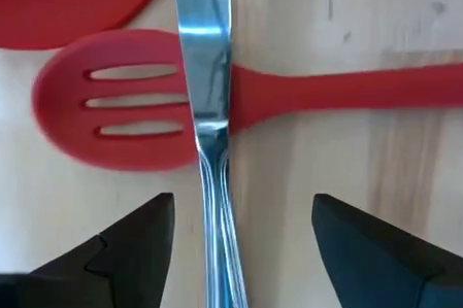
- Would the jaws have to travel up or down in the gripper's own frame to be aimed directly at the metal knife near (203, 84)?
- up
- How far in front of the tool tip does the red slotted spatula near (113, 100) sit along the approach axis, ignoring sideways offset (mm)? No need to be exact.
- about 44 mm
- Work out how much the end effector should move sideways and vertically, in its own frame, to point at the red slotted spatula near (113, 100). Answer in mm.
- left: 53 mm / up: 26 mm
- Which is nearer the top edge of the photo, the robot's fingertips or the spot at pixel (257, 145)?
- the spot at pixel (257, 145)
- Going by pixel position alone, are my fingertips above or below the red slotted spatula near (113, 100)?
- below
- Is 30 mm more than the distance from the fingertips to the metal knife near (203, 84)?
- no
